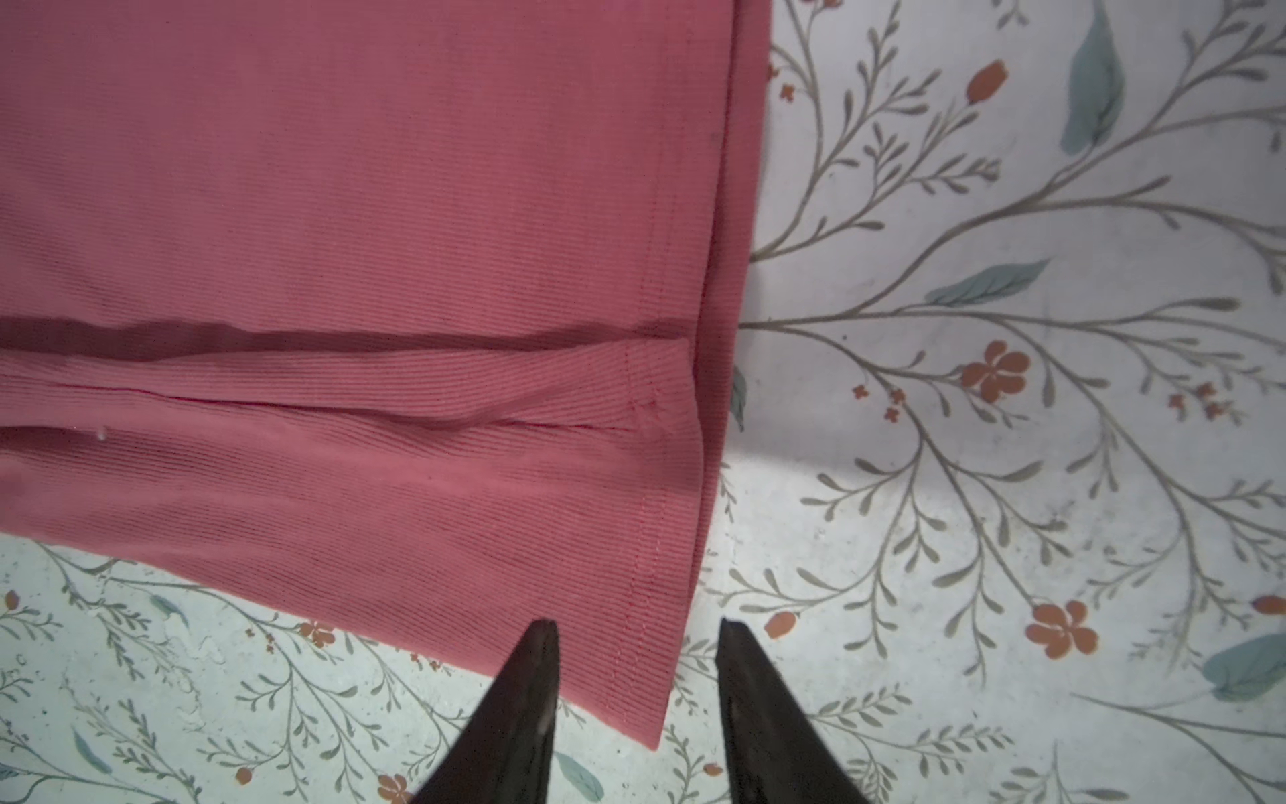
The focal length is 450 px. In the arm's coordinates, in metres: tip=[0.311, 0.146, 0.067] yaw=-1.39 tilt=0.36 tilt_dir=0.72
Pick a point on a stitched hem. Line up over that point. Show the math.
Stitched hem: pixel (648, 544)
Spot straight below the gripper: (662, 539)
Error right in the picture: about -0.005 m
Error up in the picture: about -0.002 m
Picture right, in the arm's axes = (cos(yaw), sin(yaw)) = (cos(-1.39), sin(-1.39)) = (0.180, -0.984)
Picture up, in the arm's axes = (-sin(yaw), cos(yaw)) = (0.984, 0.180)
Move = error right * picture right + error up * picture up = -0.005 * (0.180, -0.984) + (-0.002) * (0.984, 0.180) = (-0.003, 0.005) m
New position = tip + move = (0.311, 0.146) + (-0.003, 0.005) = (0.308, 0.151) m
Length of the move = sqrt((-0.003)^2 + 0.005^2) = 0.006 m
Lined up before the move (within 0.02 m)? 0.006 < 0.02, so yes
